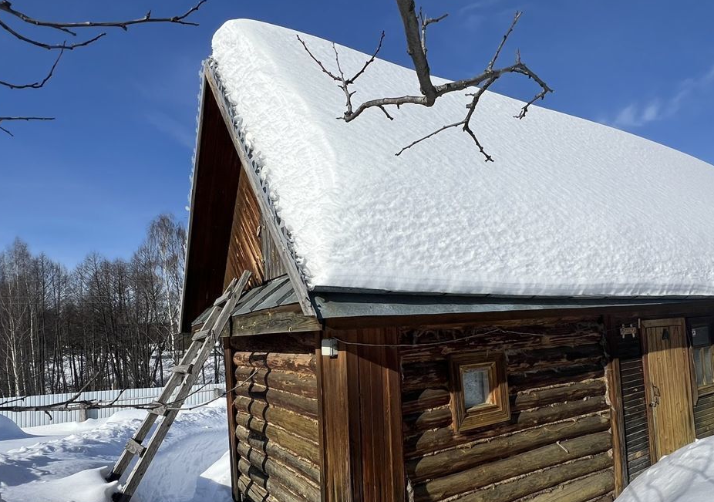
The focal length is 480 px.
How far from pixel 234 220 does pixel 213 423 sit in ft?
34.8

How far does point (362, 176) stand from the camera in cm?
415

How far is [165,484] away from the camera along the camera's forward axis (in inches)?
335

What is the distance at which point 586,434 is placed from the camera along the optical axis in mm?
4995

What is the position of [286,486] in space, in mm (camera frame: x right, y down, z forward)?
(-731, 2463, 4913)

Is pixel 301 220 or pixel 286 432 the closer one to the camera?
pixel 301 220

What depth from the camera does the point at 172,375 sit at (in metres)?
5.05

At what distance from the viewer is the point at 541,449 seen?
4.64 m

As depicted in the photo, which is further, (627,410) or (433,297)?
(627,410)

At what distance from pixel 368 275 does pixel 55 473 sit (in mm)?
8833

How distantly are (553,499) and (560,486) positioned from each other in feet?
0.55

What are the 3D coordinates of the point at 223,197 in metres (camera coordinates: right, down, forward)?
(-1.67, -0.67, 6.33)

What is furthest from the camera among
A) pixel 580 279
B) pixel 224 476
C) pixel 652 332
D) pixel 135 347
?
pixel 135 347

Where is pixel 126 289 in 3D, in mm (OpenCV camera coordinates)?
(-11457, 2003, 24976)

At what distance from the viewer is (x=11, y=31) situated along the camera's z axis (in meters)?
1.71

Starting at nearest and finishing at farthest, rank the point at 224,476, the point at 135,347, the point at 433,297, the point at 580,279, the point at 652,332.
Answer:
the point at 433,297
the point at 580,279
the point at 652,332
the point at 224,476
the point at 135,347

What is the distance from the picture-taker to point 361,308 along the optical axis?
3.50 meters

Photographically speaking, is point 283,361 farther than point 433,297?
Yes

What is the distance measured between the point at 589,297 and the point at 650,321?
5.85ft

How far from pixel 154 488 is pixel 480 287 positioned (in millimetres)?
7301

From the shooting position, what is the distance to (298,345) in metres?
4.78

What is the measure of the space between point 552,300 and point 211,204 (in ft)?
14.1

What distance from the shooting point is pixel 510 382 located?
4.59 meters
